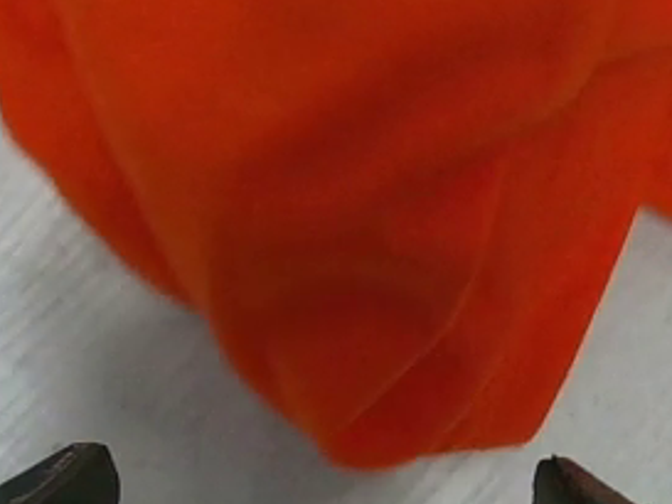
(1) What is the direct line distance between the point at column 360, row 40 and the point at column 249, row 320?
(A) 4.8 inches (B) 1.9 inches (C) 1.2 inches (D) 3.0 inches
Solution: B
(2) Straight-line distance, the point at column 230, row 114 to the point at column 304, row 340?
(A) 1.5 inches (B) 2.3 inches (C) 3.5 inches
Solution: A
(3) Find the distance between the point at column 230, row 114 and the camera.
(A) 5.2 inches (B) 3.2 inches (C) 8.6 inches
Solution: A
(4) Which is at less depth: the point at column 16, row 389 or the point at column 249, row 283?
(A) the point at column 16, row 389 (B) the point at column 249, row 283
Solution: B
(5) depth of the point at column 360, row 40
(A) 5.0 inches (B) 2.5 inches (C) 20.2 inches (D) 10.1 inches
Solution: A
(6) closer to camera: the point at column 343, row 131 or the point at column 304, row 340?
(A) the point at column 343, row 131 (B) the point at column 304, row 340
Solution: A
